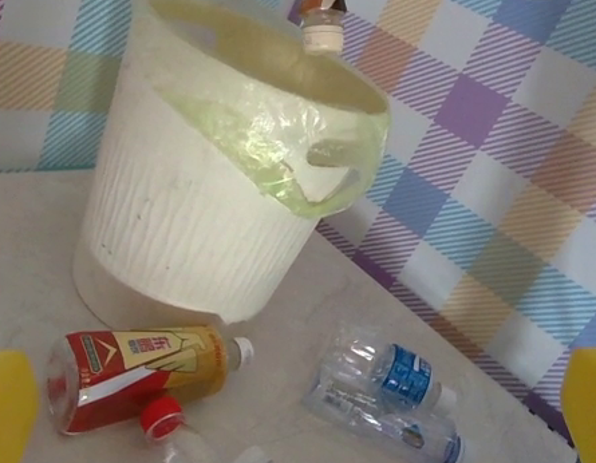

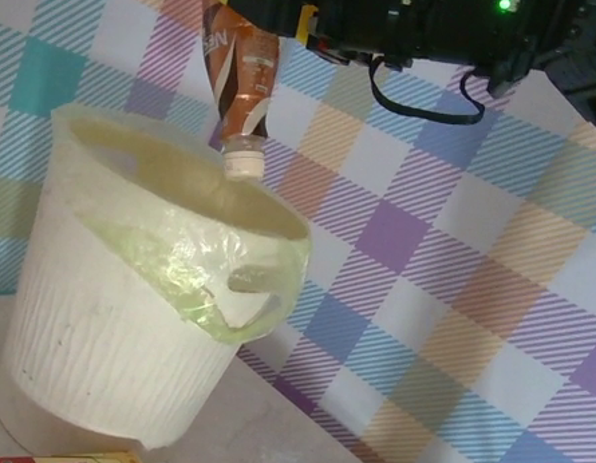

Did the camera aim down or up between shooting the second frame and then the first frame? down
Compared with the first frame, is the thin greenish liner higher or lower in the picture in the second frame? lower
